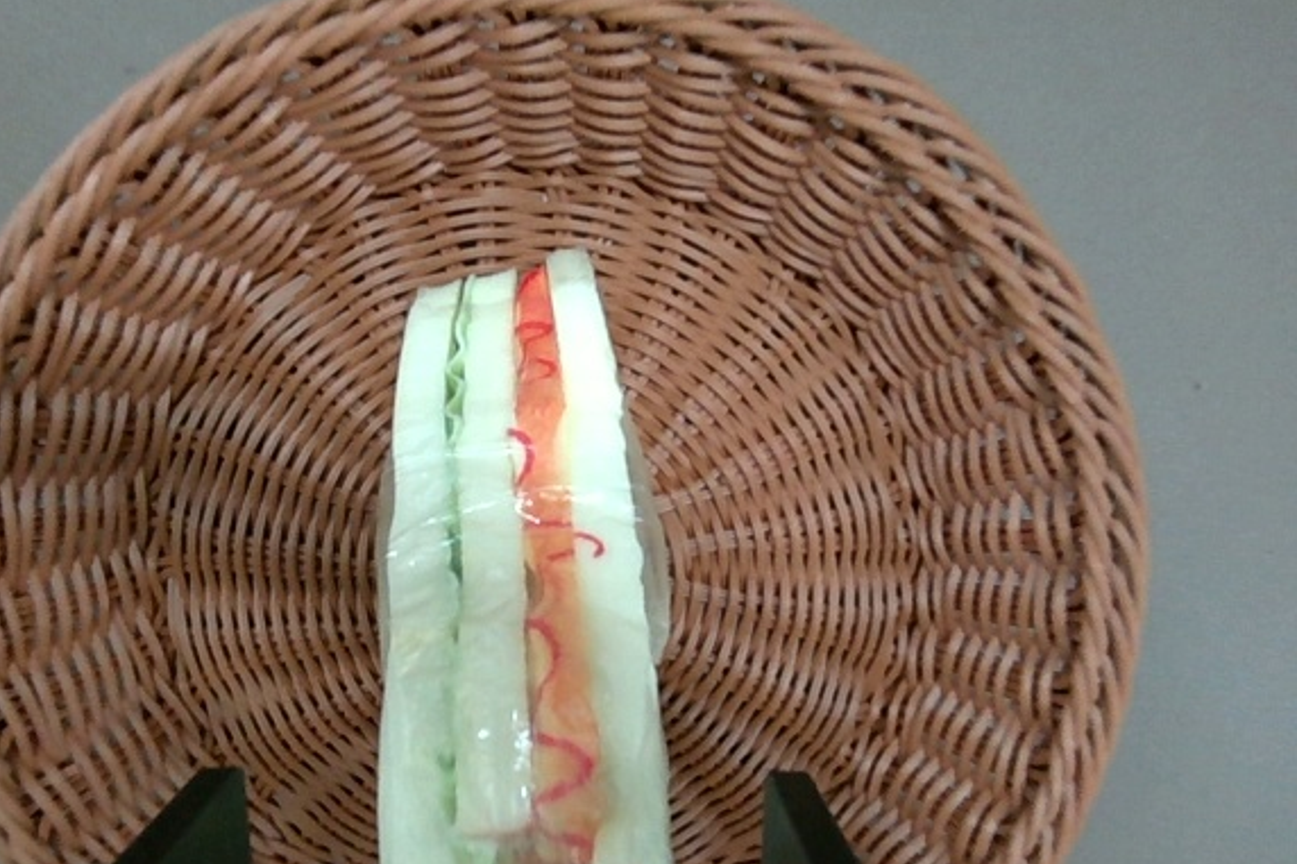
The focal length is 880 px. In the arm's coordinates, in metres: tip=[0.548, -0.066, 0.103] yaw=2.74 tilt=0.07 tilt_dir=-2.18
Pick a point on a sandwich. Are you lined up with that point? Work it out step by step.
Sandwich: at (518, 631)
Spot straight below the gripper: (512, 785)
Error right in the image ≈ 0.003 m
Error up in the image ≈ 0.032 m
Image right, in the arm's axes = (cos(yaw), sin(yaw)) = (cos(2.74), sin(2.74)) = (-0.920, 0.391)
Image up, in the arm's axes = (-sin(yaw), cos(yaw)) = (-0.391, -0.920)
Move = error right · image right + error up · image up = 0.003 · (-0.920, 0.391) + 0.032 · (-0.391, -0.920) = (-0.015, -0.028) m
Goal = tip + move = (0.548, -0.066) + (-0.015, -0.028) = (0.533, -0.094) m
Length of the move = √((-0.015)² + (-0.028)²) = 0.032 m
Lined up (within 0.02 m)? 0.032 ≥ 0.02, so no
